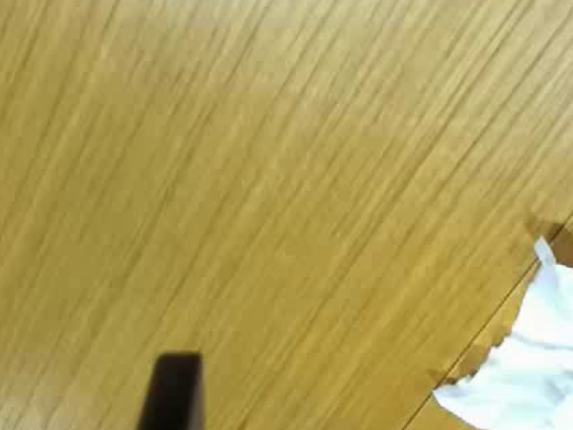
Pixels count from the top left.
Prompt: I need to know: is the spot at pixel [99, 271] over 1m from the camera? (yes/no)
Response: No

Prompt: Compute the depth of the spot at pixel [204, 363] in camera coordinates.
Response: 0.588m

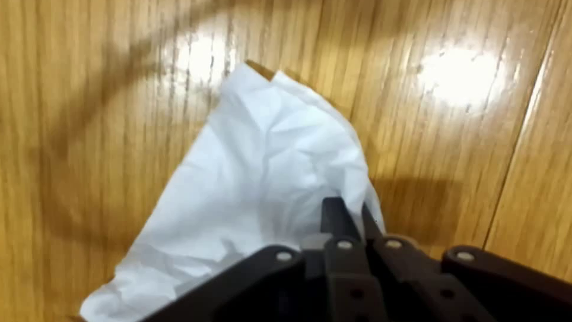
Prompt: I need to know: is the spot at pixel [94, 315] over 0.096m from the camera? (yes/no)
Response: Yes

Prompt: Compute the depth of the spot at pixel [208, 4] in camera coordinates.
Response: 0.163m

